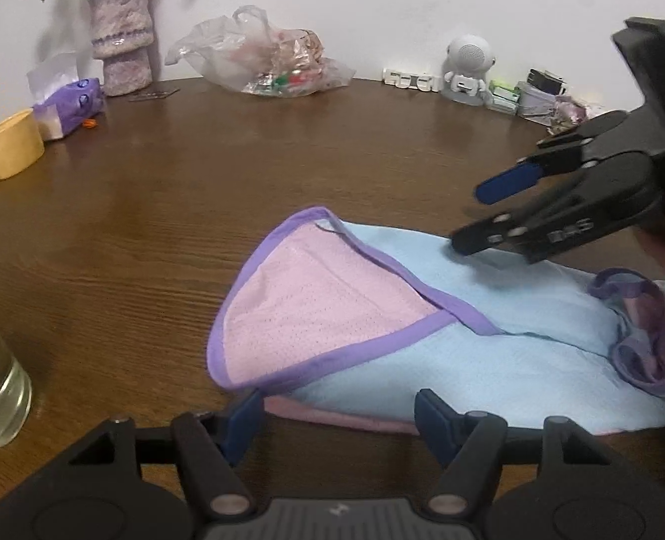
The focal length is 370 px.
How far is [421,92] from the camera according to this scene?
0.611 metres

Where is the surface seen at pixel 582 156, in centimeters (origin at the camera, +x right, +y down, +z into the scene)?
(16.8, -8.2, 20.3)

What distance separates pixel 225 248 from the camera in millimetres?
260

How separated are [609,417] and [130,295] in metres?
0.318

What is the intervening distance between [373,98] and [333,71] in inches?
3.18

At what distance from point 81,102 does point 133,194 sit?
0.346 m

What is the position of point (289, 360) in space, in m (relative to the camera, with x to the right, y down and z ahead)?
(-0.023, 0.049, 0.194)

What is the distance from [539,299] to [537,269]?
0.111ft

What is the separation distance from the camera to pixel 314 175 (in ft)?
1.122

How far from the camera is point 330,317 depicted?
0.714 feet

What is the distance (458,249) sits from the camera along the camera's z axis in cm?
24.6

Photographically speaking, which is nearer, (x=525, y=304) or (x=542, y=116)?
(x=525, y=304)

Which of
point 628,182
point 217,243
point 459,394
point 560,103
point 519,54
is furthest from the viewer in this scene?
point 519,54

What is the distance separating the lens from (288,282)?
236mm

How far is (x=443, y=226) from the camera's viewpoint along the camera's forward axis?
29.4cm

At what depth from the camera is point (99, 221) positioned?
0.286m

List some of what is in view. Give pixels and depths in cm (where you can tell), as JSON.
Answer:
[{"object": "yellow mug", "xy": [6, 148]}, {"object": "brown wooden table", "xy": [191, 188], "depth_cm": 32.1}, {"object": "small garment", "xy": [440, 342], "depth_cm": 20.7}]
